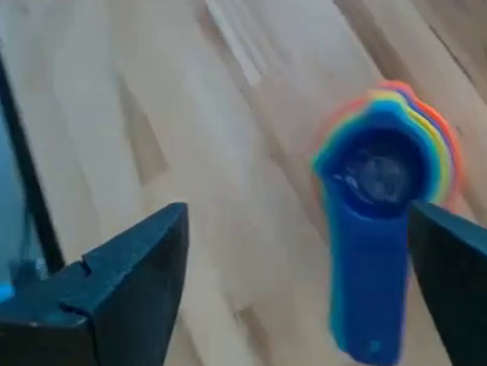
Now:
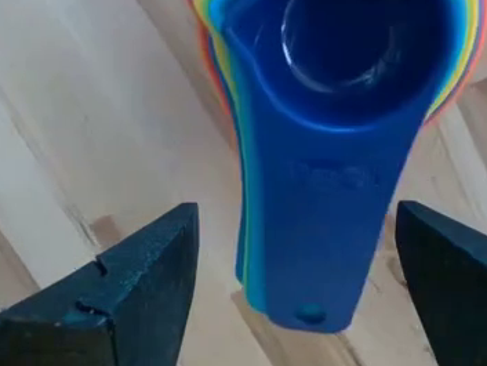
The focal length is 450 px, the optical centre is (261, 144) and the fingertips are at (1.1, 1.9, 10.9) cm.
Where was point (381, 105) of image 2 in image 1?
[399, 210]
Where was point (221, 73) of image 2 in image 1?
[321, 196]
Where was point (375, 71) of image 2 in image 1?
[397, 194]
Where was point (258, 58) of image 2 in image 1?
[337, 187]
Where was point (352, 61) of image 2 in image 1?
[385, 189]
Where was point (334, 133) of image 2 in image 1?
[376, 222]
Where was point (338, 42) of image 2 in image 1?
[379, 178]
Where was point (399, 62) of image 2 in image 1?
[407, 189]
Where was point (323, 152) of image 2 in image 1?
[371, 233]
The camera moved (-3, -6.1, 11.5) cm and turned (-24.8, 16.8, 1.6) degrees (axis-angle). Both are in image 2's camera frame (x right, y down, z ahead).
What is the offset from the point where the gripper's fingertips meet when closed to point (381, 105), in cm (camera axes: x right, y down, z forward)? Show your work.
Same point in image 1: (399, 210)
Lens distortion: small
Without the rotation = (399, 210) rotated by (24.8, -16.8, -1.6) degrees = (262, 9)
Disparity in x = 262 - 381 = -119 px
Pixels from centre = 262 - 261 = 1 px
Depth = (focal length · move right - pixels from centre · move ahead) / disparity = (450 · (-3) - 1 · 11.5) / (-119) = (-1350 - 11.5) / (-119) = -1361.5 / (-119) = 11.4 cm
Right of the camera = (x - centre x) · depth / focal length = (381 - 261) · 11.4 / 450 = 3.0 cm
Down from the camera = (y - centre y) · depth / focal length = (105 - 144) · 11.4 / 450 = -1.0 cm
Offset = (right, down, depth) - fingertips = (3.0, -1.0, 11.4) - (1.1, 1.9, 10.9) = (1.9, -2.9, 0.5) cm
Would the fingertips close on that exact spot? no
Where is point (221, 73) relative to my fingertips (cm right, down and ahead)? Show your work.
Same point in image 1: (321, 196)
Lens distortion: small
Without the rotation = (321, 196) rotated by (24.8, -16.8, -1.6) degrees = (184, -6)
Disparity in y = -6 - 73 = -79 px
Pixels from centre = -6 - 144 = -150 px
Depth = (focal length · move down - pixels from centre · move ahead) / disparity = (450 · (-6.1) - (-150) · 11.5) / (-79) = (-2745 - (-1725)) / (-79) = -1020 / (-79) = 12.9 cm
Right of the camera = (x - centre x) · depth / focal length = (221 - 261) · 12.9 / 450 = -1.1 cm
Down from the camera = (y - centre y) · depth / focal length = (73 - 144) · 12.9 / 450 = -2.0 cm
Offset = (right, down, depth) - fingertips = (-1.1, -2.0, 12.9) - (1.1, 1.9, 10.9) = (-2.2, -3.9, 2.0) cm
Would the fingertips close on that exact spot? no
